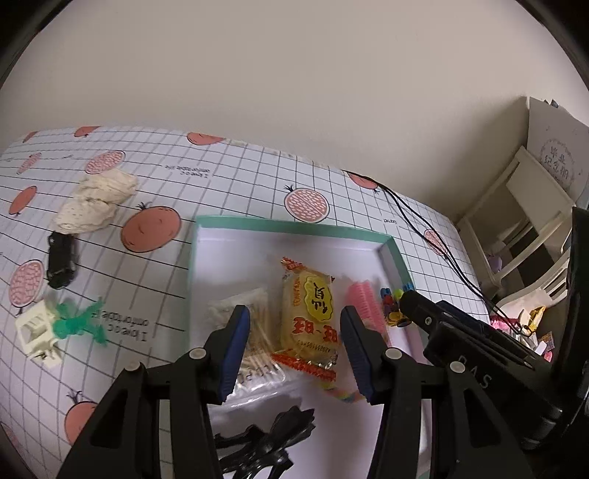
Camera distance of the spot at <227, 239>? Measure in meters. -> Approx. 0.221 meters.
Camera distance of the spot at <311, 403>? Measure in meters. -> Approx. 0.157 meters.
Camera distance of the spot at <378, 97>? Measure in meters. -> Approx. 0.309 meters.
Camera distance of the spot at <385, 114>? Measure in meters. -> Approx. 0.334 meters.
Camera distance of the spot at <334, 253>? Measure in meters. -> Approx. 0.258 meters.
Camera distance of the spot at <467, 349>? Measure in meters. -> Approx. 0.068 meters.
